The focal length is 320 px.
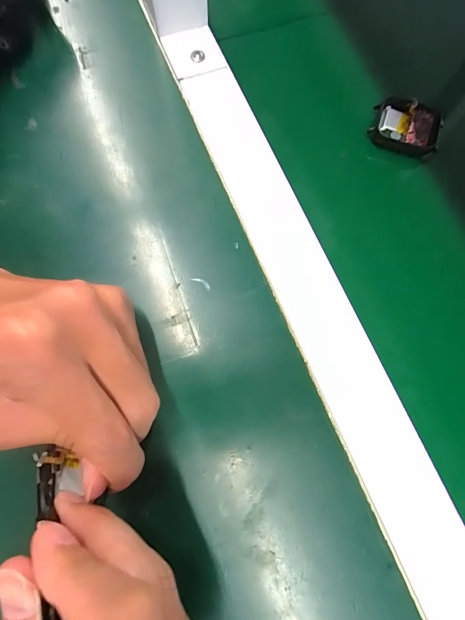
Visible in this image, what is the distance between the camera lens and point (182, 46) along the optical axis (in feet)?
0.762

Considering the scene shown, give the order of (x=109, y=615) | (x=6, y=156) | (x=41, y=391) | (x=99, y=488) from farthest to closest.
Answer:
(x=6, y=156) → (x=99, y=488) → (x=41, y=391) → (x=109, y=615)

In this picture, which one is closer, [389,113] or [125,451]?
[125,451]

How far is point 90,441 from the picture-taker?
121 mm

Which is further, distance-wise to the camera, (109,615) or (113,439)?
(113,439)

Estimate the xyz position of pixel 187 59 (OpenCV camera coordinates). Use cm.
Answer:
(-3.3, -18.3, 23.3)

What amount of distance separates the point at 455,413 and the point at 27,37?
0.787 metres

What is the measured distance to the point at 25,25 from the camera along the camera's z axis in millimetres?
218

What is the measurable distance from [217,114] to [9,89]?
145 millimetres

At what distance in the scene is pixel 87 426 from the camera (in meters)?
0.119

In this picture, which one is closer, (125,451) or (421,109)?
(125,451)

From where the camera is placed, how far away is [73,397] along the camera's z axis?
11.4cm

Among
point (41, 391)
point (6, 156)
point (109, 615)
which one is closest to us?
point (109, 615)

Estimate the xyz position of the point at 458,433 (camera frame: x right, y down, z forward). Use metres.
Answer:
(0.424, 0.232, 0.599)

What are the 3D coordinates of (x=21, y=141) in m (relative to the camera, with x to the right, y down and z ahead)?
(-0.143, -0.114, 0.217)

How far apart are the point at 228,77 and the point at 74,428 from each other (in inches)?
9.79

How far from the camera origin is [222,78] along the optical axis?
232mm

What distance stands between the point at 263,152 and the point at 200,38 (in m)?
0.102

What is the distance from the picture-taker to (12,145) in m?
0.215

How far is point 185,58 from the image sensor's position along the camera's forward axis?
0.232 m

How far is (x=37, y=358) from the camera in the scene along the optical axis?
0.349 ft

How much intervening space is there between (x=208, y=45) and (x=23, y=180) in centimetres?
16.4

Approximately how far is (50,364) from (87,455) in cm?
4.1
